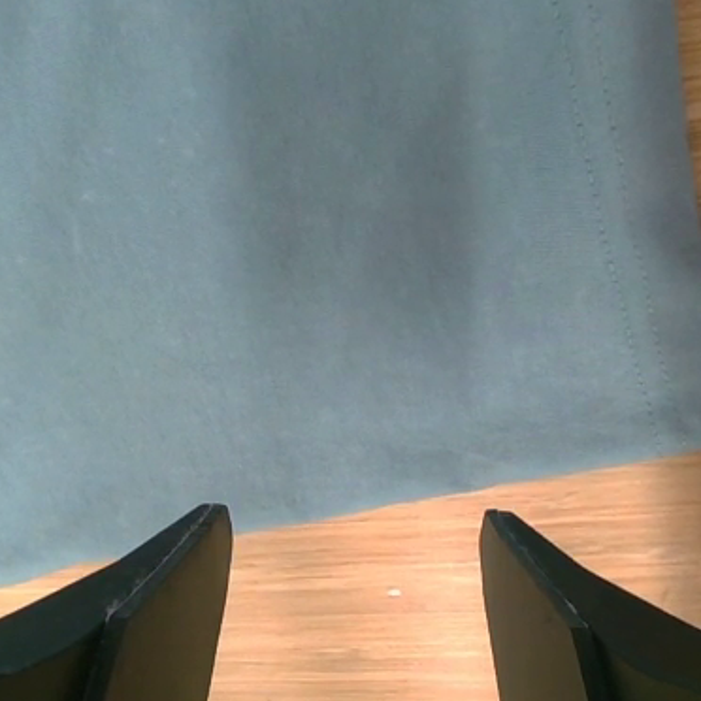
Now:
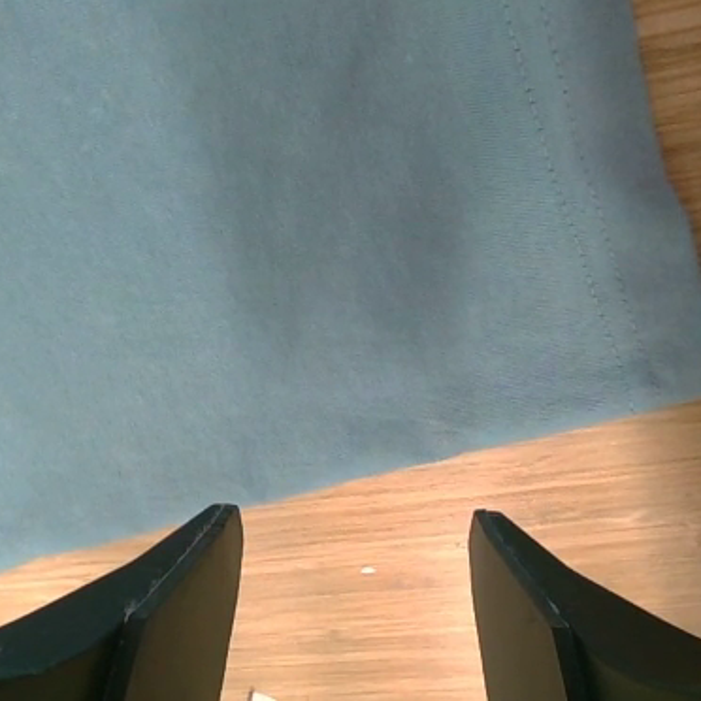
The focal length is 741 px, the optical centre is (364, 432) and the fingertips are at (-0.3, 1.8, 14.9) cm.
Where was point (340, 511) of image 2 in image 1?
[373, 534]
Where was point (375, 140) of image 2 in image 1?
[443, 195]
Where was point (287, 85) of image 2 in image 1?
[367, 141]
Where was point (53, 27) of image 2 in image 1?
[157, 75]
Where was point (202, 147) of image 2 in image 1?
[282, 191]
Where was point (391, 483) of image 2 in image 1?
[424, 510]
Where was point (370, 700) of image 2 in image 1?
out of view
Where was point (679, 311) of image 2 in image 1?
out of view
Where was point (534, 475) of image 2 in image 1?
[560, 510]
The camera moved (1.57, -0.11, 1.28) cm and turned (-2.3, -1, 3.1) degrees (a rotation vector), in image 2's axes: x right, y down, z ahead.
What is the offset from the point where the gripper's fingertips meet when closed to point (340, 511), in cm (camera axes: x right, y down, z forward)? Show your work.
Match in image 1: (373, 534)
Lens distortion: small
Without the rotation = (373, 534) rotated by (2.3, 1, -3.1) degrees = (391, 503)
Disparity in x = 391 - 340 = 51 px
Pixels from centre = 391 - 364 = 27 px
Depth = (focal length * move right - pixels from centre * move ahead) / disparity = (741 * 1.57 - 27 * 1.28) / 51 = (1163.37 - 34.56) / 51 = 1128.81 / 51 = 22.1 cm
Right of the camera = (x - centre x) * depth / focal length = (340 - 364) * 22.1 / 741 = -0.7 cm
Down from the camera = (y - centre y) * depth / focal length = (511 - 432) * 22.1 / 741 = 2.4 cm
Offset = (right, down, depth) - fingertips = (-0.7, 2.4, 22.1) - (-0.3, 1.8, 14.9) = (-0.4, 0.6, 7.2) cm
Is that point where the fingertips would close? no
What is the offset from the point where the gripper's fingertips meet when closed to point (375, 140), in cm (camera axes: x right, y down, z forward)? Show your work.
Match in image 1: (443, 195)
Lens distortion: small
Without the rotation = (443, 195) rotated by (2.3, 1, -3.1) degrees = (443, 157)
Disparity in x = 443 - 375 = 68 px
Pixels from centre = 443 - 364 = 79 px
Depth = (focal length * move right - pixels from centre * move ahead) / disparity = (741 * 1.57 - 79 * 1.28) / 68 = (1163.37 - 101.12) / 68 = 1062.25 / 68 = 15.6 cm
Right of the camera = (x - centre x) * depth / focal length = (375 - 364) * 15.6 / 741 = 0.2 cm
Down from the camera = (y - centre y) * depth / focal length = (140 - 432) * 15.6 / 741 = -6.1 cm
Offset = (right, down, depth) - fingertips = (0.2, -6.1, 15.6) - (-0.3, 1.8, 14.9) = (0.5, -7.9, 0.7) cm
Is that point where the fingertips would close? no
